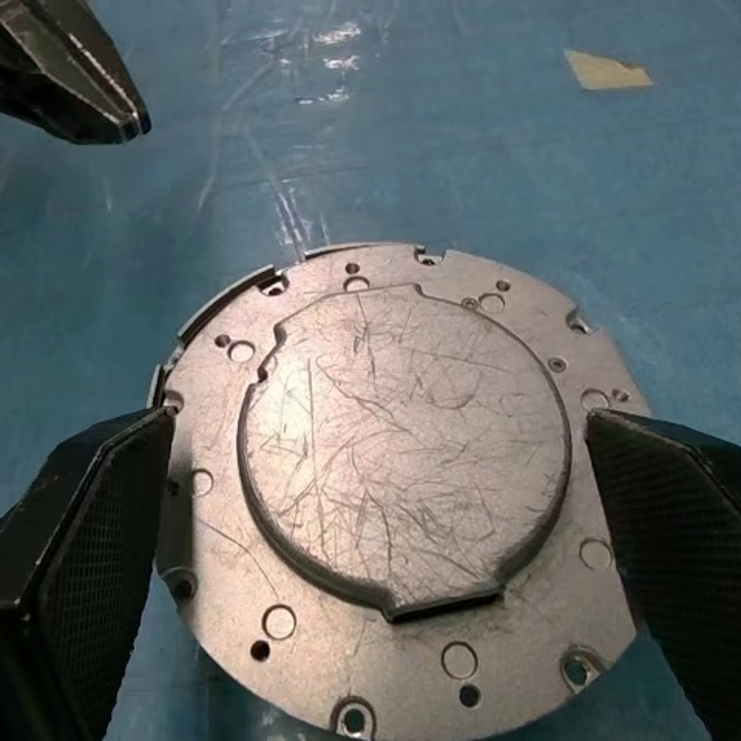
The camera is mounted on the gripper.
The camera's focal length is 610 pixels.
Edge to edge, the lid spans 5cm.
